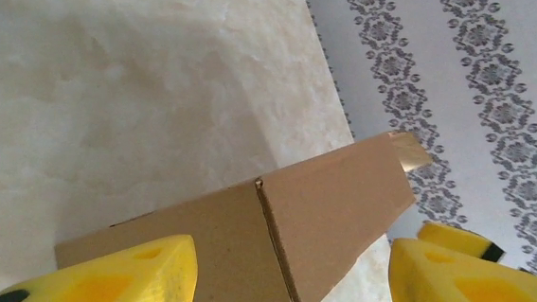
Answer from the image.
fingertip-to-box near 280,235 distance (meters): 0.034
